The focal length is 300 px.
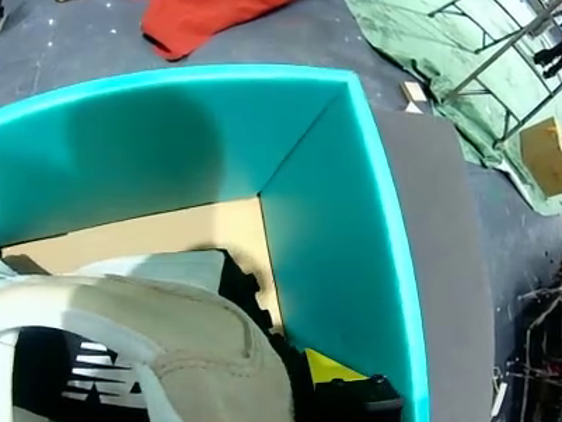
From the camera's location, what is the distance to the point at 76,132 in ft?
0.271

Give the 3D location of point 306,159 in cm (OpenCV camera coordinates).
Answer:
(1.2, -2.4, 13.6)

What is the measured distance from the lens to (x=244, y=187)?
19.1cm

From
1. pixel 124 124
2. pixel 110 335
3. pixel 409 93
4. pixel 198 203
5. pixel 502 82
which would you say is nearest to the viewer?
pixel 110 335

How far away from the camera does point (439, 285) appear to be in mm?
267

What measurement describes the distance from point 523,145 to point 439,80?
113.8cm

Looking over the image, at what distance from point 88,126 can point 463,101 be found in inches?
78.80

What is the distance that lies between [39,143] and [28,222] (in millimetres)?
90

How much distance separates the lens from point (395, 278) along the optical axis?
88 millimetres

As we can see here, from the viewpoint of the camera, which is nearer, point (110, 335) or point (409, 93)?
point (110, 335)

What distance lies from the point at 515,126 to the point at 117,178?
7.230 ft

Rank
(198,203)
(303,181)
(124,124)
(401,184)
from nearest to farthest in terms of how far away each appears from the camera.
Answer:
(124,124)
(303,181)
(198,203)
(401,184)

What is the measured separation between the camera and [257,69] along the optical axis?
9.0cm

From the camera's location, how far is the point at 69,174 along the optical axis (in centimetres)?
10.5

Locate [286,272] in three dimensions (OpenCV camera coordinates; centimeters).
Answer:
(0.3, 3.8, 18.2)

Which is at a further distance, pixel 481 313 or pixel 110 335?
pixel 481 313

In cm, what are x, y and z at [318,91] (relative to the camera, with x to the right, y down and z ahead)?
(1.4, -4.4, 10.3)

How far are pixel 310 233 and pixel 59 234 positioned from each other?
173mm

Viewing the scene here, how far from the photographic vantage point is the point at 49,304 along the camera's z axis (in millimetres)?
60

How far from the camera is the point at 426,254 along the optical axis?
0.269m

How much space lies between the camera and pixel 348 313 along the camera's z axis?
11.8cm

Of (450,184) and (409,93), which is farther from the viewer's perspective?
(409,93)

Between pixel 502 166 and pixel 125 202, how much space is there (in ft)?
6.967
